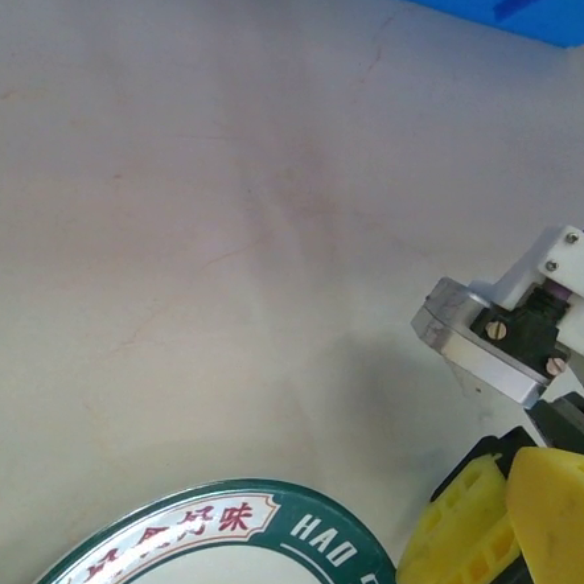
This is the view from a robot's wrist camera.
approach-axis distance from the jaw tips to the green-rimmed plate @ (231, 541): 55 mm.
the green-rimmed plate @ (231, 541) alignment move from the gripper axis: 5 mm to the left / 88 mm down.
